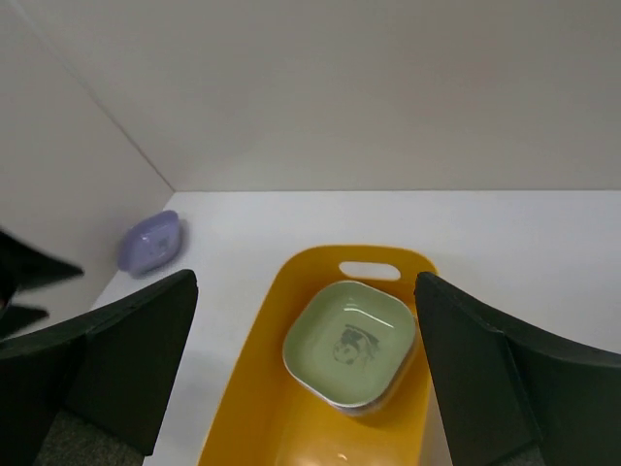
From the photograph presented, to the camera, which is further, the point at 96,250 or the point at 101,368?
the point at 96,250

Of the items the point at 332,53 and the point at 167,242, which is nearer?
the point at 332,53

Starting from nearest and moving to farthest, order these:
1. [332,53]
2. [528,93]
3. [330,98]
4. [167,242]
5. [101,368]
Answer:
[101,368]
[528,93]
[332,53]
[330,98]
[167,242]

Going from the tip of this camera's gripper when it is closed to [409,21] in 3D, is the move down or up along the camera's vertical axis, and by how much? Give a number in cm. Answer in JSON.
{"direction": "up", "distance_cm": 26.2}

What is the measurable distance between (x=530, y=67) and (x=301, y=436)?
0.512 metres

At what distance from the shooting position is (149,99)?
2.304 ft

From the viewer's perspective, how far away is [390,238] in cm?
61.3

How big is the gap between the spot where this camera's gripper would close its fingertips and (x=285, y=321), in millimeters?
362

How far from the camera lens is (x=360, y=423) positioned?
0.444 metres

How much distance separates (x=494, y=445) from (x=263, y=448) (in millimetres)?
437

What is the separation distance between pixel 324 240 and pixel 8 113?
57.4 centimetres

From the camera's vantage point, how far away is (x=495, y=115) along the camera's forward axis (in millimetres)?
498

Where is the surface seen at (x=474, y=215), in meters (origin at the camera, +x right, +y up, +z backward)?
(0.240, 0.024, -0.584)

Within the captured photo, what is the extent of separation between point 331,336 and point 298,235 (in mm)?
239

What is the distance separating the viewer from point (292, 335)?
48.3 cm

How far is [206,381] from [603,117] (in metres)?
0.631

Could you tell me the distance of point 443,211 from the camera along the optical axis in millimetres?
609

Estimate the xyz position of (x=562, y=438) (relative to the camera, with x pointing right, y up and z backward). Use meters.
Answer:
(0.040, -0.034, -0.062)

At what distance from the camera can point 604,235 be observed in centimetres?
49.1

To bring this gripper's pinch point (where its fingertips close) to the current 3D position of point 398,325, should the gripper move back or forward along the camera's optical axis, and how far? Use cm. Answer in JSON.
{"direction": "forward", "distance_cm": 31.1}

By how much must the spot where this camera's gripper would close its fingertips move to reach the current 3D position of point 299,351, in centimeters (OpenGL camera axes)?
(-1.9, -13.4, -33.1)

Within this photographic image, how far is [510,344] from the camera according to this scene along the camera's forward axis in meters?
0.078

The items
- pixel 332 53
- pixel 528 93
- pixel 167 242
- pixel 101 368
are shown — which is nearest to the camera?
pixel 101 368

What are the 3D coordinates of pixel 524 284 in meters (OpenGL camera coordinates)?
(0.264, -0.070, -0.487)

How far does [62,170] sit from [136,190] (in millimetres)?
159

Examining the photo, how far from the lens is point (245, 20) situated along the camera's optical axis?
509 mm

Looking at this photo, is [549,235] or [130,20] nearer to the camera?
[549,235]
